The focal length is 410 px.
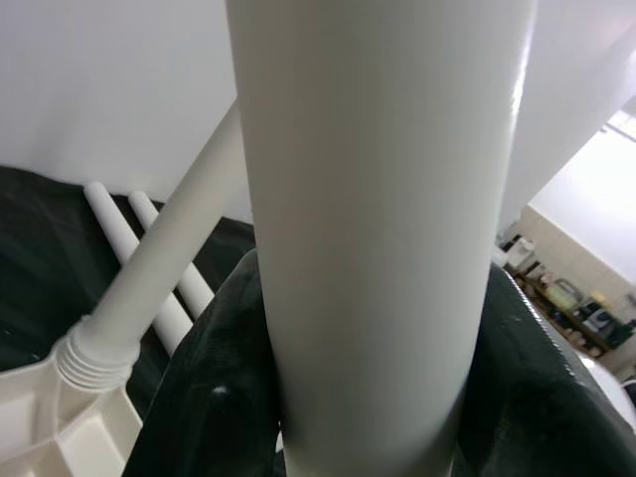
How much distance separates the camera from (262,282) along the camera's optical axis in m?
0.06

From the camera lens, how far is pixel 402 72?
4.7cm

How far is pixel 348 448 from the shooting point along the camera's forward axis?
6.1cm

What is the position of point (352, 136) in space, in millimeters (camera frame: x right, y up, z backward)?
(4, 12, -50)

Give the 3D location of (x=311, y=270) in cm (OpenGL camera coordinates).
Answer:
(-0.1, -0.5, -5.3)

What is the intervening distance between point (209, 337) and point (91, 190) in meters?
0.55

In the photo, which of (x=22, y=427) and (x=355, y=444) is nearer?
(x=355, y=444)

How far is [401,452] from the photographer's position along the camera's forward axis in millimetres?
61

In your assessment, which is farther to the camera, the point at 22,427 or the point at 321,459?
the point at 22,427

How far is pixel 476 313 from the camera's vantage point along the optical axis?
58mm

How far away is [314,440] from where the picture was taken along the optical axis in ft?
0.21

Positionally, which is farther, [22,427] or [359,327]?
[22,427]

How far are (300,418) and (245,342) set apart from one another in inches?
0.60

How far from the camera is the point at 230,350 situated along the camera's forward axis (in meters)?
0.06

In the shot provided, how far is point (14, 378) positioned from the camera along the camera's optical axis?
0.874ft

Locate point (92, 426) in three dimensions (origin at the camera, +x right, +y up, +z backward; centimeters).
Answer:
(-16.5, -13.9, -28.8)

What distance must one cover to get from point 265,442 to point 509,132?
5.6 cm

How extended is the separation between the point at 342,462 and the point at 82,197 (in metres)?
0.57

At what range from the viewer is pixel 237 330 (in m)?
0.06
